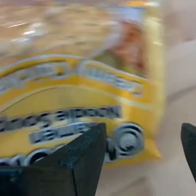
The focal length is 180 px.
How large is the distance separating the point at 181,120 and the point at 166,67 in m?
0.05

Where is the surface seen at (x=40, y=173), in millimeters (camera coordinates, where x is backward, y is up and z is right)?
(-44, -18, -13)

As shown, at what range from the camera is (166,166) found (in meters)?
0.14

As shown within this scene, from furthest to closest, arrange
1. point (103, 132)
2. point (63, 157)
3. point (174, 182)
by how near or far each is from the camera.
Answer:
point (174, 182) > point (103, 132) > point (63, 157)

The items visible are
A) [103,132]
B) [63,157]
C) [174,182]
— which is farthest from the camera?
[174,182]

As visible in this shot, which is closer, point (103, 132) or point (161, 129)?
point (103, 132)

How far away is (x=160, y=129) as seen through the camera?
144 millimetres

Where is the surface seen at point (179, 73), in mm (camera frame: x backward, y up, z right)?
(-147, 22, 72)

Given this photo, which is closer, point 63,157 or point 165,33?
point 63,157

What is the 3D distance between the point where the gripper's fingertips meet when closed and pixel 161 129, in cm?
4.6

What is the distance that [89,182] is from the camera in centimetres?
7.7

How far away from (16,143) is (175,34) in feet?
0.48

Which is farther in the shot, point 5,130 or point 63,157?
point 5,130

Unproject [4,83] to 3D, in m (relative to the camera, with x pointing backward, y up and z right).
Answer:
(-0.116, 0.009, -0.055)

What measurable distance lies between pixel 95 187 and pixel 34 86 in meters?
0.07

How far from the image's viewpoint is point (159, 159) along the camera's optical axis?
0.14m

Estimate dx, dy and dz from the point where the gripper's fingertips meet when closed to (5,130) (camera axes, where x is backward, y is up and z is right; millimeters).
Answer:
(-10, 1, -83)

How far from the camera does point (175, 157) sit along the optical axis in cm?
14.3

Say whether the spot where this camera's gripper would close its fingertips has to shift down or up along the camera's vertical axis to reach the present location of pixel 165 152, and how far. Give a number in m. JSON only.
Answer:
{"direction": "down", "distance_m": 0.027}

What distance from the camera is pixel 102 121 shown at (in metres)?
0.12

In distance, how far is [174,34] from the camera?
148 mm

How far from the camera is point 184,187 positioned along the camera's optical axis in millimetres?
143

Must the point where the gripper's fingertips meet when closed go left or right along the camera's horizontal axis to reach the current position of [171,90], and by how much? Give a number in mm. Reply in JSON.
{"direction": "right", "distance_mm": 35}

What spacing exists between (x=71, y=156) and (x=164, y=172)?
0.11 meters

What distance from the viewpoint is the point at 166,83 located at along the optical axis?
145 mm

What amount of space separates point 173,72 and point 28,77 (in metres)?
0.11
